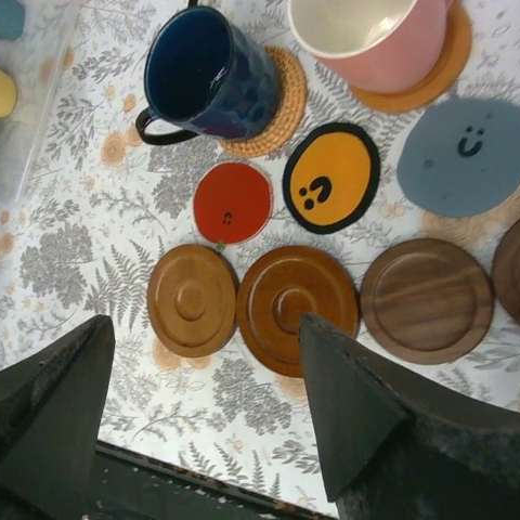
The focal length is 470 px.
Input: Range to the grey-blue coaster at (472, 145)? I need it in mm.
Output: Approximately 321 mm
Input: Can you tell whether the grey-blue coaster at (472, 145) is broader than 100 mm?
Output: No
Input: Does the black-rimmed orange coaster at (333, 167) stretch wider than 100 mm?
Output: No
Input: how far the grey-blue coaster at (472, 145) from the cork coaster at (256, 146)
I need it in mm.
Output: Approximately 173 mm
